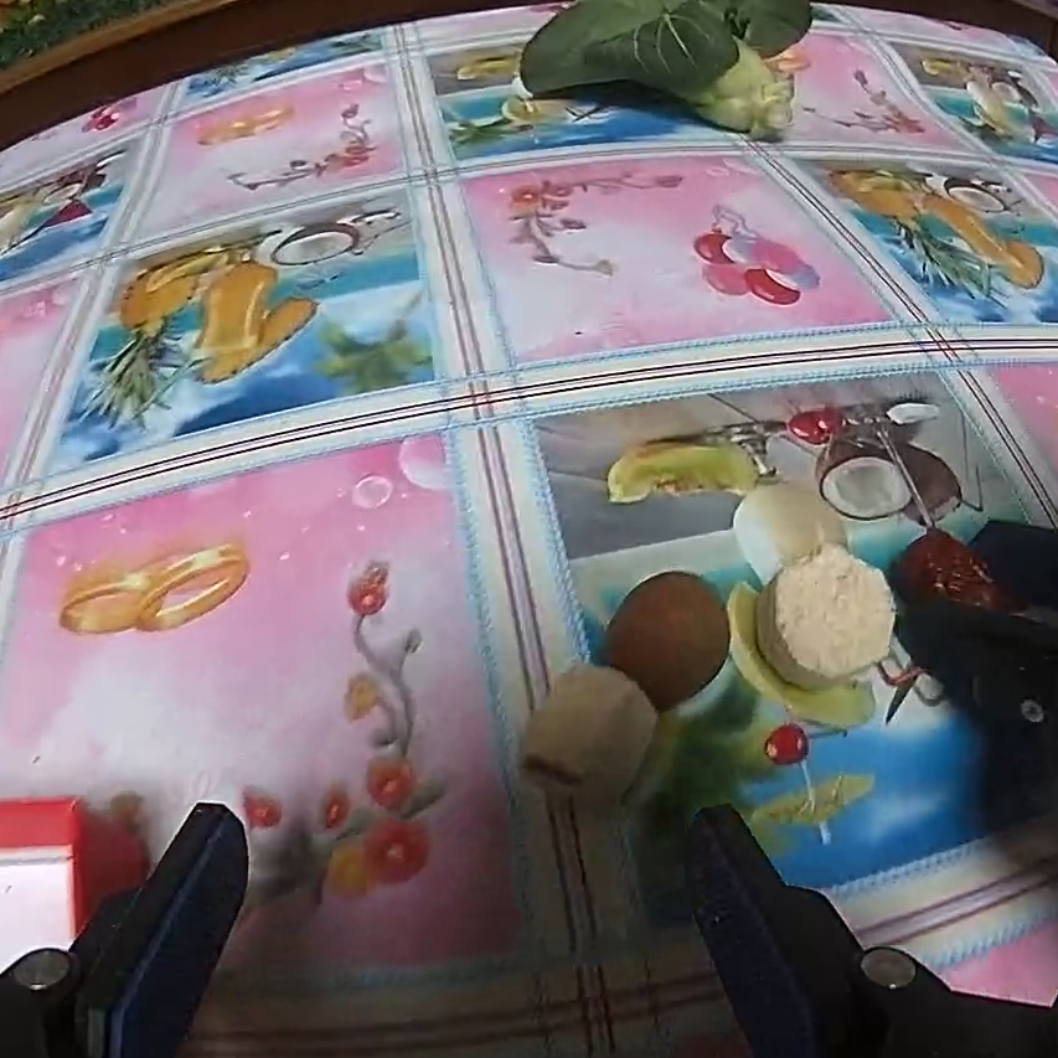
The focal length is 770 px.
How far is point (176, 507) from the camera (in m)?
0.192
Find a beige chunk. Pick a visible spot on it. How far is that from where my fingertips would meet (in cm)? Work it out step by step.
Where the fingertips would meet: at (465, 813), depth ≈ 13.1 cm
Beige chunk: at (587, 734), depth ≈ 12.7 cm
Ahead = object depth - fingertip depth = 12.7 - 13.1 = -0.4 cm
Right of the fingertips ≈ 2.1 cm
Down from the fingertips ≈ -1.4 cm
Straight-line distance = √(ahead² + right² + down²) = √((-0.4)² + 2.1² + (-1.4)²) = 2.6 cm
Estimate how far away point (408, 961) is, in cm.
12.7
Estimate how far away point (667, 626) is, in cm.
13.5
